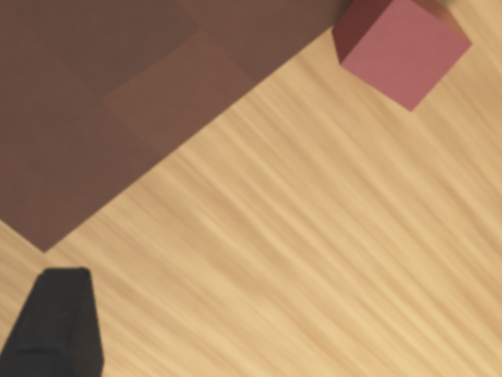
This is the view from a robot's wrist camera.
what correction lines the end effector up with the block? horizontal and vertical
Move 1.3 in to the right and 0.5 in up to align with the block.

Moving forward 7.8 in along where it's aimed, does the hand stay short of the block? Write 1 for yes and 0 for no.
0

